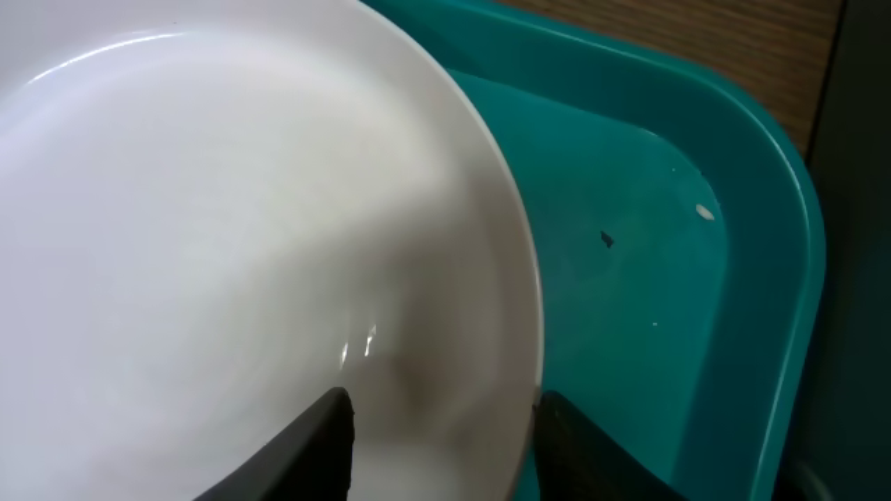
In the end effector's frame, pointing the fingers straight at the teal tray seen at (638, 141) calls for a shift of 2.2 in right and 1.8 in up.
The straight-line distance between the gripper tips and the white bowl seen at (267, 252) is 2.6 in.
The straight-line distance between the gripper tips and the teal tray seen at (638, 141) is 3.7 in.
